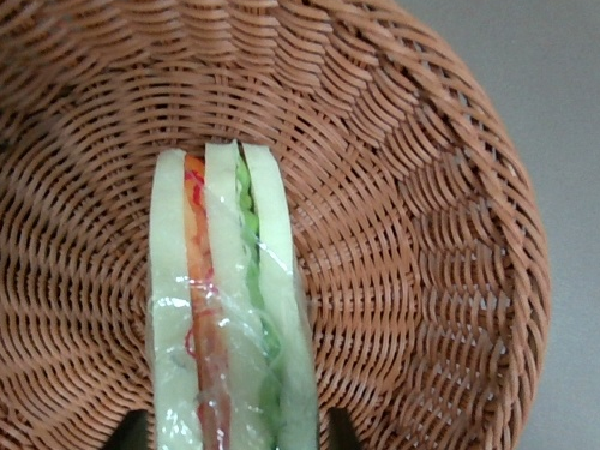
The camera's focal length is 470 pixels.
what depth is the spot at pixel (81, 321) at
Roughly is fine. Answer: 21 cm
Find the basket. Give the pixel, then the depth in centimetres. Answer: (418, 191), 20 cm
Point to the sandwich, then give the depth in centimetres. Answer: (232, 310), 14 cm
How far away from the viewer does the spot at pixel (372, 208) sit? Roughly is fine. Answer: 21 cm
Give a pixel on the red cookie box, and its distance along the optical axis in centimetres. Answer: The camera can't see the red cookie box from here.
